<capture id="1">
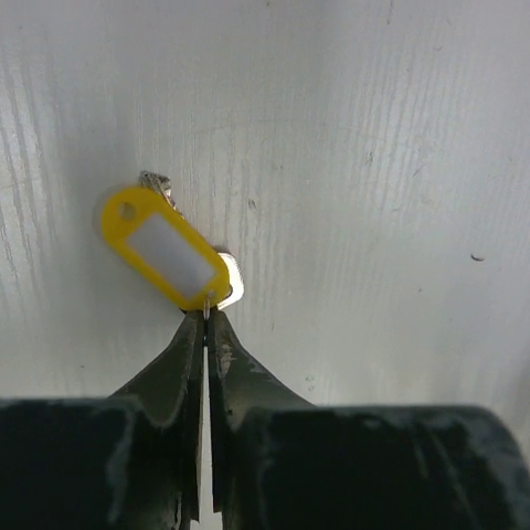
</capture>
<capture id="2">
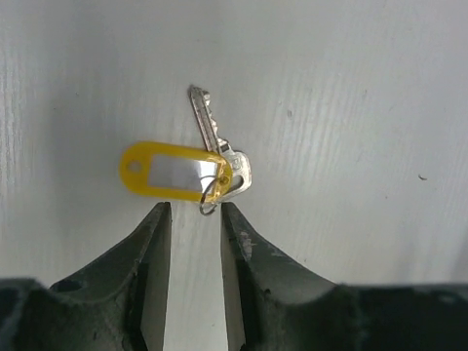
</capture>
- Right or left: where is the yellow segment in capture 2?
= left
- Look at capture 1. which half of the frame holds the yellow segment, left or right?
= left
